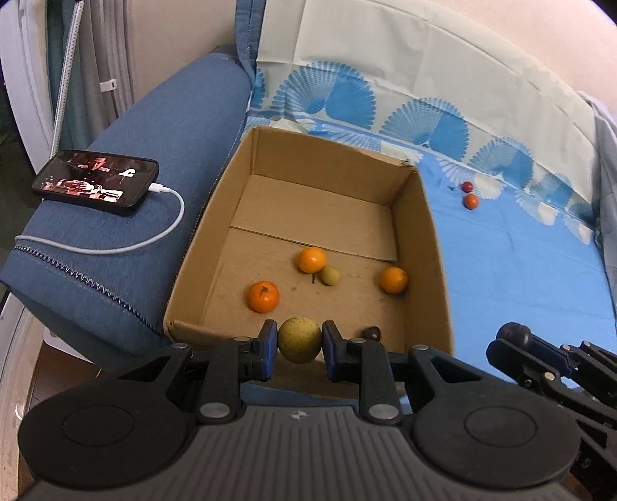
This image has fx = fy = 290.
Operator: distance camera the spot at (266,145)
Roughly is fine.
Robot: about 18 inches
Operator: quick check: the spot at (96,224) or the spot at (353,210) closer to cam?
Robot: the spot at (96,224)
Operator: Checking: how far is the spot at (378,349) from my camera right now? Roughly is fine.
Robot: about 4 inches
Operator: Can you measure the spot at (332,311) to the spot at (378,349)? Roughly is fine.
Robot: about 11 inches
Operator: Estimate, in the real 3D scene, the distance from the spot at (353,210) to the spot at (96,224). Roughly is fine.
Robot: about 16 inches
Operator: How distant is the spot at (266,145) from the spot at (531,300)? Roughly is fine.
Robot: about 25 inches
